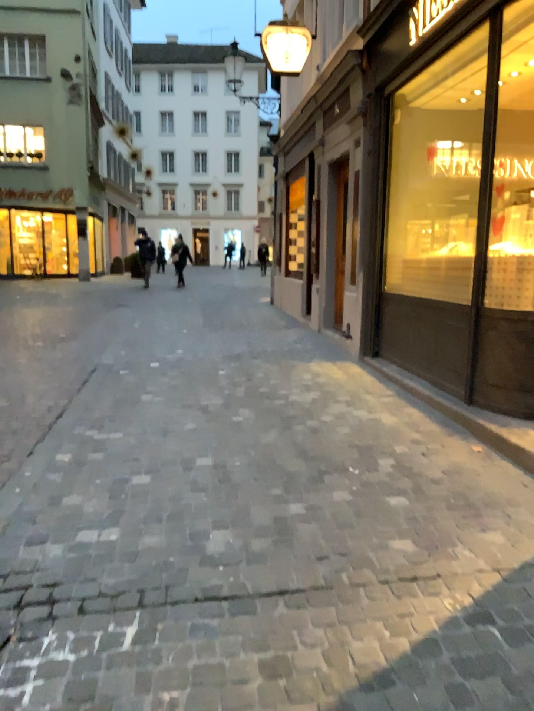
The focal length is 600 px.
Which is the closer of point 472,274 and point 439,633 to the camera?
point 439,633

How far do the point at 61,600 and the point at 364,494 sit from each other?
1.52m

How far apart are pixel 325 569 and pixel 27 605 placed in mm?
1098

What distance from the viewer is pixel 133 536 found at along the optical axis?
2.61 meters

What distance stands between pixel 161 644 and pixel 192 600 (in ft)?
0.83

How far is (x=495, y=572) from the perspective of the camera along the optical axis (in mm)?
2281

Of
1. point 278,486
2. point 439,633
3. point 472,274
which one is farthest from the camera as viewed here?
point 472,274

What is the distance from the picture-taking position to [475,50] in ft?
14.5

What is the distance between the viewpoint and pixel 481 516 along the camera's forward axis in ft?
8.98

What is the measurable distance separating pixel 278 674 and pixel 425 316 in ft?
12.1

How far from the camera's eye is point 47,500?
303 centimetres

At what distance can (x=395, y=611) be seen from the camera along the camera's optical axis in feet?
6.70

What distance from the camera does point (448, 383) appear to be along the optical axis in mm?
4590

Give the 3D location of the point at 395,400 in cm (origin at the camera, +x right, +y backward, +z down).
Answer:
(106, -489, 43)

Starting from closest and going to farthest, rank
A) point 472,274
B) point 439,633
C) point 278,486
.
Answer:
1. point 439,633
2. point 278,486
3. point 472,274

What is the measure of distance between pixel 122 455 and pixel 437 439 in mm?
1998

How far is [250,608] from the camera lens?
2068 mm

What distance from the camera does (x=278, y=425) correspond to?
13.8ft

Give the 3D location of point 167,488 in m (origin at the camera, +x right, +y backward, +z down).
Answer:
(-0.52, -3.12, 0.74)

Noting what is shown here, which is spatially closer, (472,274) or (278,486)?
(278,486)

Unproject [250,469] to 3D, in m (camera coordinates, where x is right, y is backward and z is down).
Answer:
(-0.09, -3.38, 0.69)

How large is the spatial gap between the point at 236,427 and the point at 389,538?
1782 millimetres
